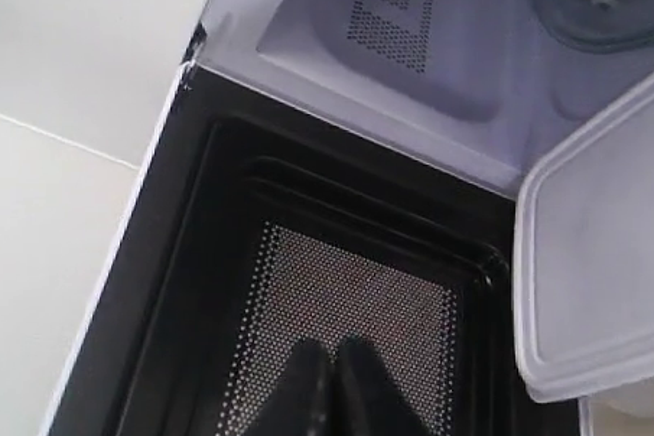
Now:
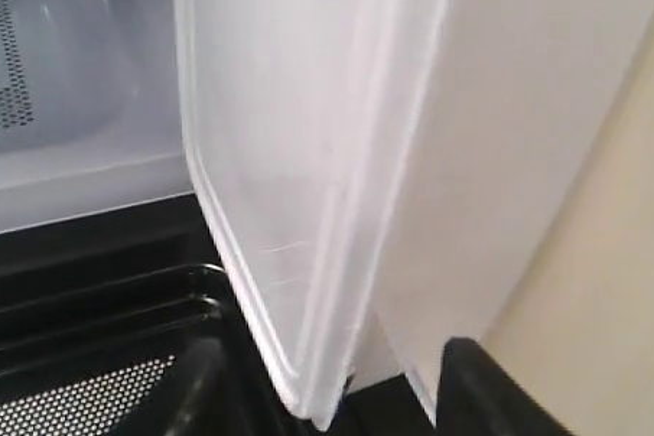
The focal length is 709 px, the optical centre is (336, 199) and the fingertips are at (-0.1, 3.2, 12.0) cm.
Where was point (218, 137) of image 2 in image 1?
[568, 201]
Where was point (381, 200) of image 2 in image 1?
out of view
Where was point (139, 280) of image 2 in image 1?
[459, 237]
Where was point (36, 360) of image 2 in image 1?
[390, 244]
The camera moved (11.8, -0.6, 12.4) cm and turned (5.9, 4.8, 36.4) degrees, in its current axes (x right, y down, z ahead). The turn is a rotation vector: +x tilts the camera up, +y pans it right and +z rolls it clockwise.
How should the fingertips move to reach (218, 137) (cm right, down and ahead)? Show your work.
In image 1: (568, 201)
Lens distortion: small
With the camera's turn undone = (568, 201) rotated by (-5.9, -4.8, -36.4) degrees = (486, 152)
Disparity in x = 486 - 218 = 268 px
Pixels from centre = 486 - 336 = 150 px
Depth = (focal length * move right - pixels from centre * move ahead) / disparity = (709 * 11.8 - 150 * 12.4) / 268 = (8366.2 - 1860) / 268 = 6506.2 / 268 = 24.3 cm
Right of the camera = (x - centre x) * depth / focal length = (218 - 336) * 24.3 / 709 = -4.0 cm
Down from the camera = (y - centre y) * depth / focal length = (137 - 199) * 24.3 / 709 = -2.1 cm
From the fingertips = (right, down, depth) - fingertips = (-4.0, -2.1, 24.3) - (-0.1, 3.2, 12.0) = (-3.9, -5.3, 12.3) cm
Between the fingers? no
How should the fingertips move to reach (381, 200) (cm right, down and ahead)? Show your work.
In image 1: out of view, so can't triangulate
Depth by eye ≈ 13.8 cm
Right of the camera = (x - centre x) * depth / focal length = (381 - 336) * 13.8 / 709 = 0.9 cm
Down from the camera = (y - centre y) * depth / focal length = (200 - 199) * 13.8 / 709 = 0.0 cm
From the fingertips = (right, down, depth) - fingertips = (0.9, 0.0, 13.8) - (-0.1, 3.2, 12.0) = (1.0, -3.2, 1.8) cm
Between the fingers? no
